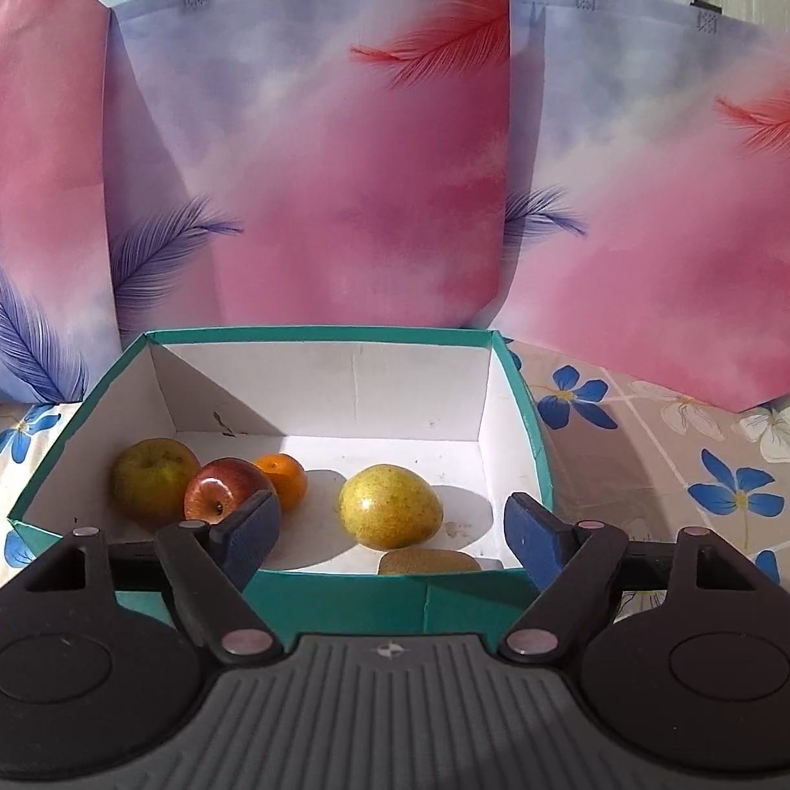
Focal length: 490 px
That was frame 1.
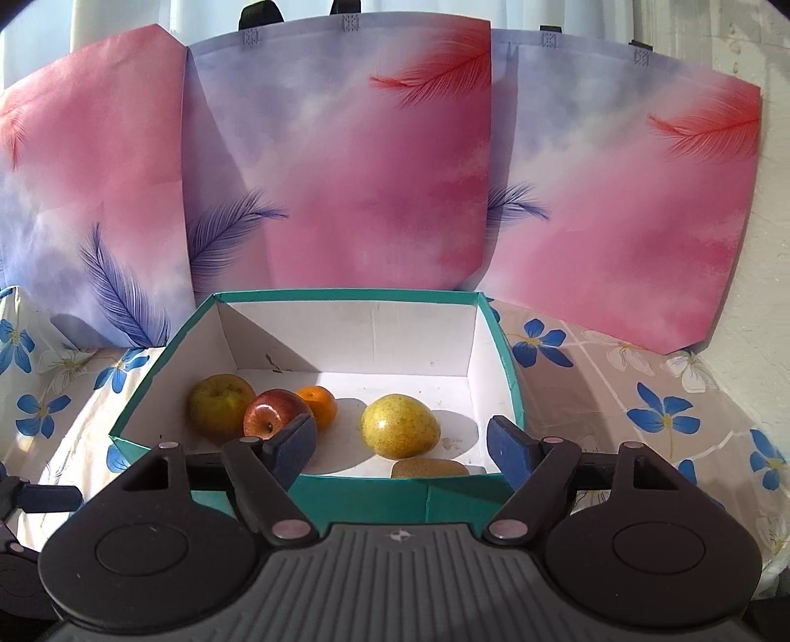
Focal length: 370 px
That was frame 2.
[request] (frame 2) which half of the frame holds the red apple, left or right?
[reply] Left.
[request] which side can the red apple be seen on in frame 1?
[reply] Left.
